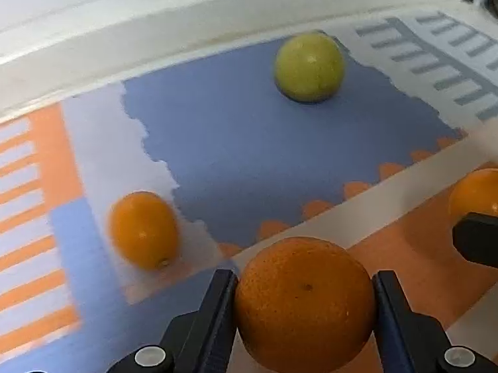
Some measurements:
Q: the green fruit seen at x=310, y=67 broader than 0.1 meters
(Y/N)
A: N
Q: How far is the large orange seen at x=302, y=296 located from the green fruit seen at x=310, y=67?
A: 0.190 meters
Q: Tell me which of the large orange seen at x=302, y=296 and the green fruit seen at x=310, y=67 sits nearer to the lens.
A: the large orange
